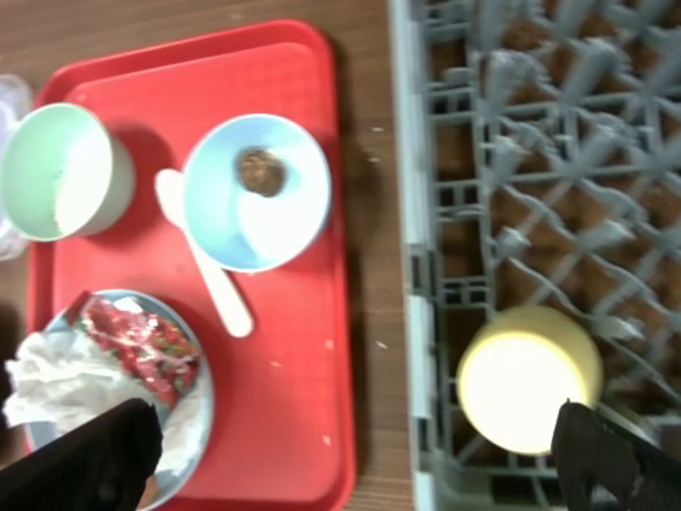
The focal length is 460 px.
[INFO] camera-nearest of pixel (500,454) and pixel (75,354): Pixel (500,454)
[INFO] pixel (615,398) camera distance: 30 cm
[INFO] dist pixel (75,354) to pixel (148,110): 22 cm
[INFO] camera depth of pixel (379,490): 35 cm
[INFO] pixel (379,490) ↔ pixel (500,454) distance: 9 cm
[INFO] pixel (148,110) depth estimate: 43 cm
